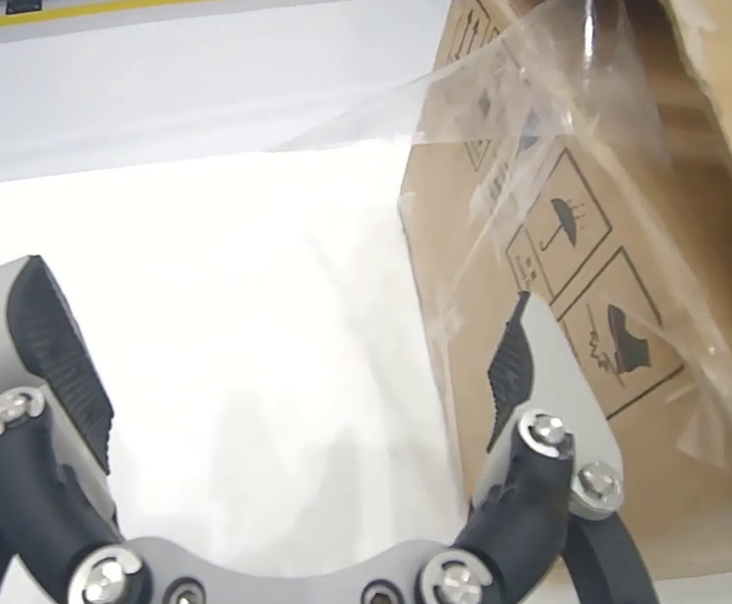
Measured from the camera, pixel 137,19 is 162 centimetres away.
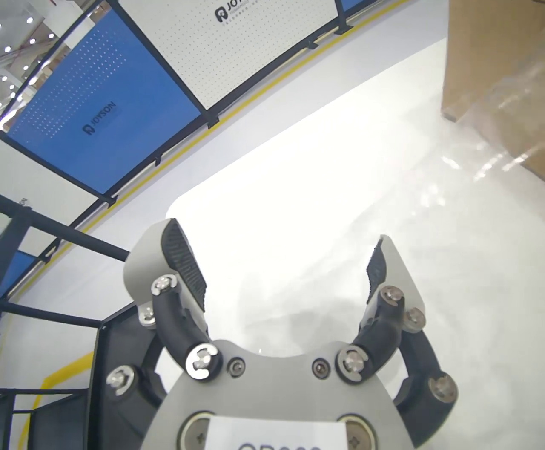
Measured from the camera, pixel 435,176 is 17 centimetres away.
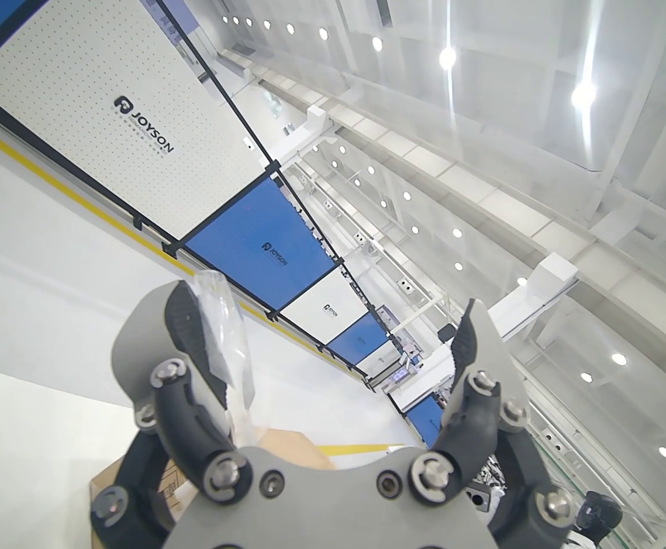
Measured from the camera, pixel 210,171 is 209 centimetres away.
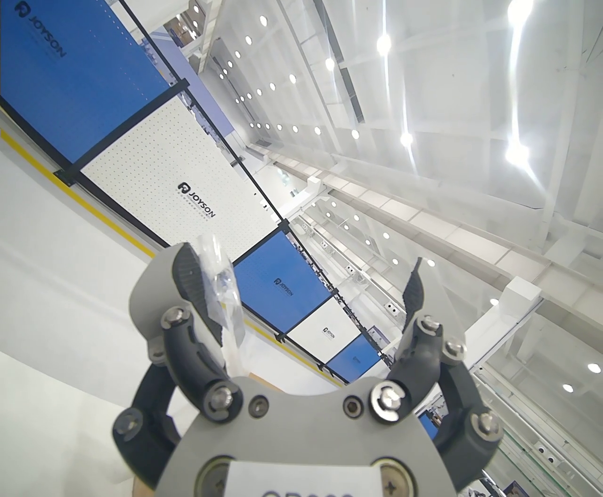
Measured from the camera, pixel 164,241 is 210 centimetres away.
